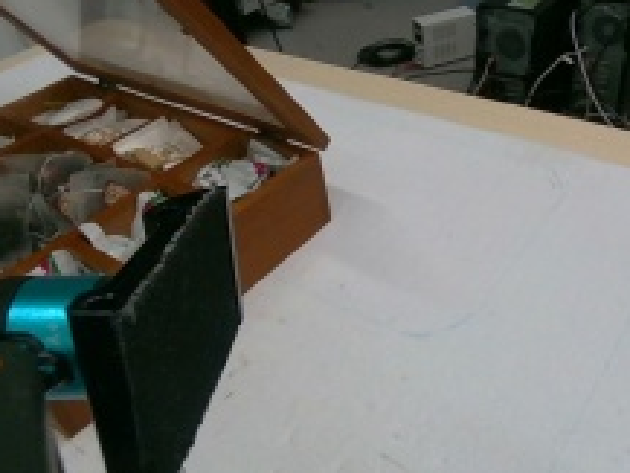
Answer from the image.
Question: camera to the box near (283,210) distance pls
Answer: It's 0.372 m away.

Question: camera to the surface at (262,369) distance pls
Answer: It's 0.321 m away.

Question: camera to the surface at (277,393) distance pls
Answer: It's 0.307 m away.

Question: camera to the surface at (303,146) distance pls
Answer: It's 0.384 m away.

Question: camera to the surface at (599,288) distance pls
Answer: It's 0.323 m away.

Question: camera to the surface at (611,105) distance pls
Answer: It's 1.645 m away.

